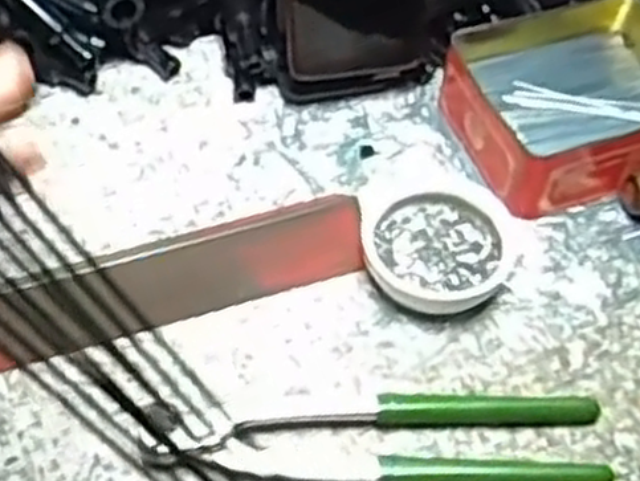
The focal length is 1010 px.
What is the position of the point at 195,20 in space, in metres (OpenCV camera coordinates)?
(-0.076, -0.135, 0.612)

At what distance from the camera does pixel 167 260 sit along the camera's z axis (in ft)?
1.59

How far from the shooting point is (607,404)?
471 millimetres

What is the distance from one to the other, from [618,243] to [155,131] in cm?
25.6

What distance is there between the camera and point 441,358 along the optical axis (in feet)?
1.58

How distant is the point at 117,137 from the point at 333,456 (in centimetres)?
22.7

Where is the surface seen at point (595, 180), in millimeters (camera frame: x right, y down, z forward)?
(146, -32, 545)

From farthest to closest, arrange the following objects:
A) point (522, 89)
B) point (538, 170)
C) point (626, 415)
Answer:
point (522, 89) → point (538, 170) → point (626, 415)

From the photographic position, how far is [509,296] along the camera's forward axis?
0.50 m

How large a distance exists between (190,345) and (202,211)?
83 millimetres

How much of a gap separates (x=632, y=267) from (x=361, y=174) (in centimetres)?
14.8

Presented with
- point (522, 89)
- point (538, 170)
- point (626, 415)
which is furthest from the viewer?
point (522, 89)

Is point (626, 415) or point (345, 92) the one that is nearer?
point (626, 415)

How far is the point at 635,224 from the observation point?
0.54 m

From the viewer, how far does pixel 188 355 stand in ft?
1.55

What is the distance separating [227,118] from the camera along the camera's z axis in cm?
57.1

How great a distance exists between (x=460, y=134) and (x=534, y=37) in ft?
0.25

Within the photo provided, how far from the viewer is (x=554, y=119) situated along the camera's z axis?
55.7cm

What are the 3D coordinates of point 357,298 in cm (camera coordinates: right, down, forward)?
(1.8, 2.9, 49.8)

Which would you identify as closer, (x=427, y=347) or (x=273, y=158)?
(x=427, y=347)

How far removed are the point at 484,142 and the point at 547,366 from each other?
12.6cm

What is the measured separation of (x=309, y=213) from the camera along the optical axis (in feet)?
1.65
